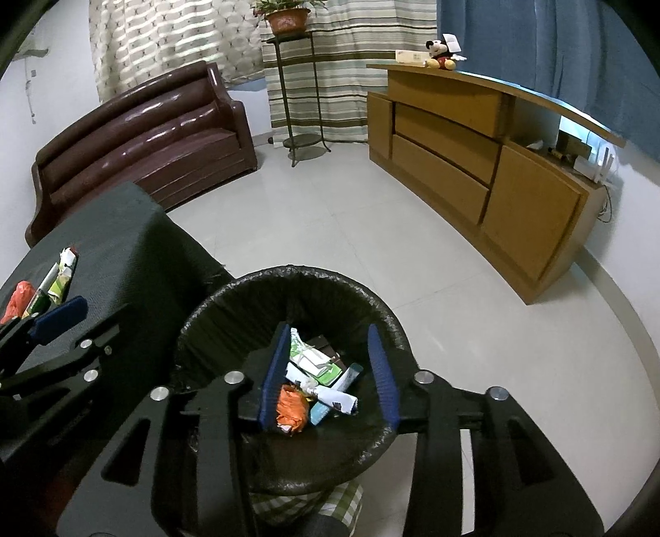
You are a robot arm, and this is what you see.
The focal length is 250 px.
Between the point at (343, 84) and the point at (434, 283), the one lying at greater depth is the point at (343, 84).
Of the two, the point at (309, 385) and the point at (411, 370), the one nearest the camera is the point at (411, 370).
The point at (311, 243) sits one hundred eight centimetres from the camera.
Checking the point at (417, 281) against the point at (228, 253), the farther from the camera turns out to be the point at (228, 253).
